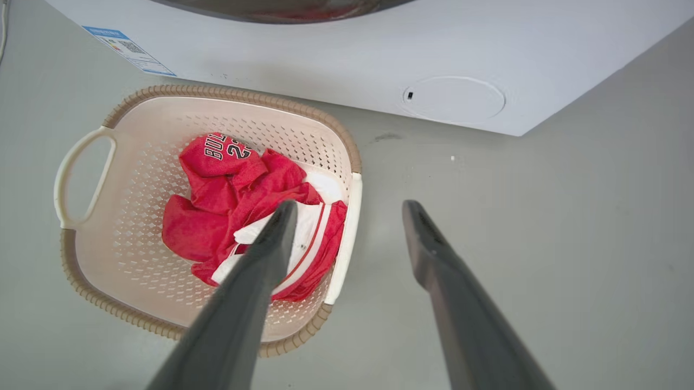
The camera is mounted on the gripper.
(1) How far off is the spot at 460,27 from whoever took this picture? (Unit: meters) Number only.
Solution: 0.218
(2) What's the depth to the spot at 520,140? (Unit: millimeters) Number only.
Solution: 391
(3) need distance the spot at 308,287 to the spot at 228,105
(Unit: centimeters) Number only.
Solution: 23.4
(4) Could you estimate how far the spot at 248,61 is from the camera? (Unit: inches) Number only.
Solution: 13.8
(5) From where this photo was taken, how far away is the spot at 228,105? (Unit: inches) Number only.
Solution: 12.3
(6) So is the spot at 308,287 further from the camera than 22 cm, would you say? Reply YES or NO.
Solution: YES
